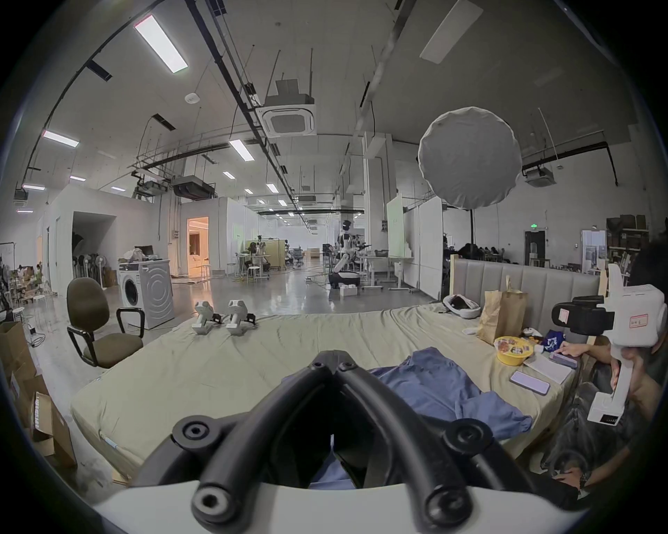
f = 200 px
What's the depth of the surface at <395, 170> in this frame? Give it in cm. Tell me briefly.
615.4 cm or so.

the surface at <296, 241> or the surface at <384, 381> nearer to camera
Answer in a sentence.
The surface at <384, 381> is closest.

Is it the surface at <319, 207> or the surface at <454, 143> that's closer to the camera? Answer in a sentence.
It's the surface at <454, 143>.

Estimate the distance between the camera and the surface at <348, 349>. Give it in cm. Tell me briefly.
Roughly 81.6 cm.

